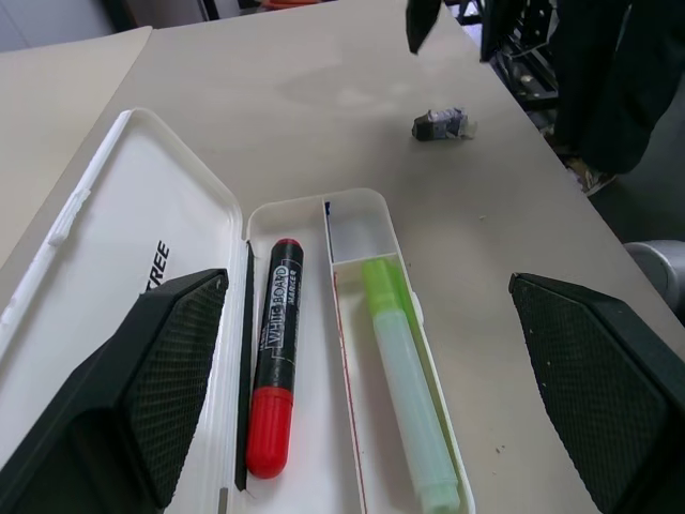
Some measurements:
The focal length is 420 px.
> will need to grip the slim marker near (273, 371), how wide is it
In centimeters, please. Answer in JSON.
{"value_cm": 1.6}
> Find the real distance, not the image one, between the translucent highlighter-style marker near (407, 383) and the slim marker near (273, 371). In centimeters, please. Answer in JSON.
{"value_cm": 5.9}
